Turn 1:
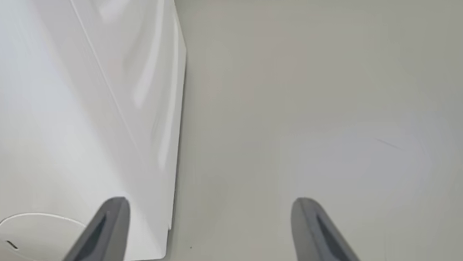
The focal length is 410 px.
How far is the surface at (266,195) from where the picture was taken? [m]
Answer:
roughly 0.465 m
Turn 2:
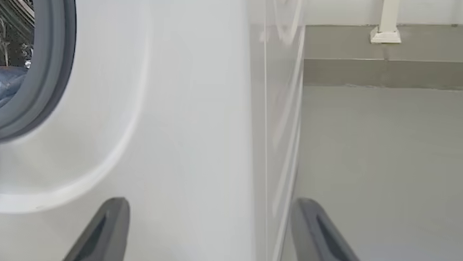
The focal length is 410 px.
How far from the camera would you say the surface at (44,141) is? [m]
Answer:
roughly 0.344 m
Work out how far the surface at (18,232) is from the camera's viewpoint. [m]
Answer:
roughly 0.403 m
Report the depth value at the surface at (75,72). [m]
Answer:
roughly 0.296 m
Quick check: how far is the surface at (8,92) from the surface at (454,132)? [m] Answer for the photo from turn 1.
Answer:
roughly 0.468 m
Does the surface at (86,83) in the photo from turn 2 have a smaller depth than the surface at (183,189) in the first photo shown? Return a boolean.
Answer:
true
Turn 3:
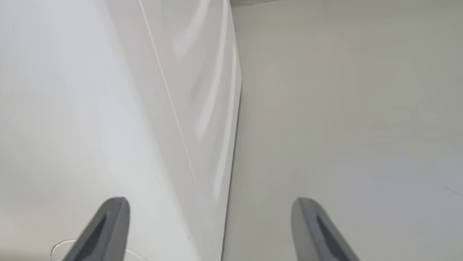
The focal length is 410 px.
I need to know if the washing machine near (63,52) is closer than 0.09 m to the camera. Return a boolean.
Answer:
false
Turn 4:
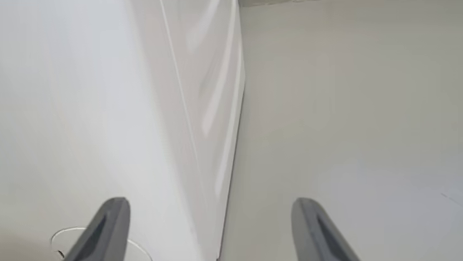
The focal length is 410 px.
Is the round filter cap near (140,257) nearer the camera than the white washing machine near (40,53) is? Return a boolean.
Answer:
false
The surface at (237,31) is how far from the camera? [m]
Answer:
roughly 0.584 m
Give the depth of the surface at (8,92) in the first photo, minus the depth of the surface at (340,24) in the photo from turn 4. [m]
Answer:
-0.532 m
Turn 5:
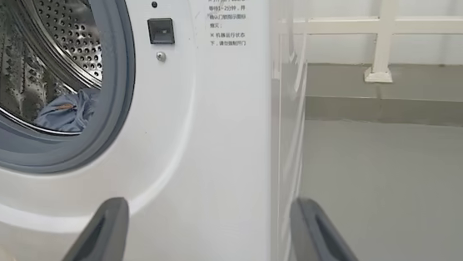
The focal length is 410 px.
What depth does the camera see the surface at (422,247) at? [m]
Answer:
roughly 0.677 m
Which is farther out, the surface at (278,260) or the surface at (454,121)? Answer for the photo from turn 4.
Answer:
the surface at (454,121)
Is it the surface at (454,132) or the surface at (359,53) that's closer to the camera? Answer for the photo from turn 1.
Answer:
the surface at (454,132)
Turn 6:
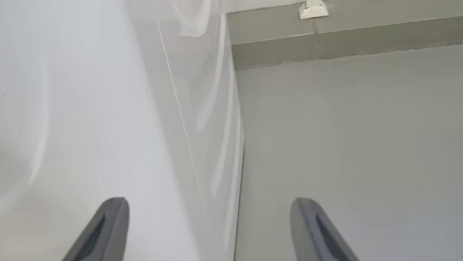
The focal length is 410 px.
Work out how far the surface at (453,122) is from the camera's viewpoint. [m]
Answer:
roughly 0.706 m
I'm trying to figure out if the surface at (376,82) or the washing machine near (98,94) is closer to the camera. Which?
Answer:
the washing machine near (98,94)
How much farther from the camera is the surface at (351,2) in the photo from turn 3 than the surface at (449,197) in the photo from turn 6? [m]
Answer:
0.219 m
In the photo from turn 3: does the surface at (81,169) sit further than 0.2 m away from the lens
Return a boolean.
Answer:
true
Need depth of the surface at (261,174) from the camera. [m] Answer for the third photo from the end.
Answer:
roughly 0.534 m
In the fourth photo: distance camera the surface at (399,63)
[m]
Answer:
roughly 0.671 m
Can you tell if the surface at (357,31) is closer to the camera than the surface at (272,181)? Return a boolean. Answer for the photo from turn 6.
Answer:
false
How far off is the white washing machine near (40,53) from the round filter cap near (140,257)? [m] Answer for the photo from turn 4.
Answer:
roughly 0.218 m
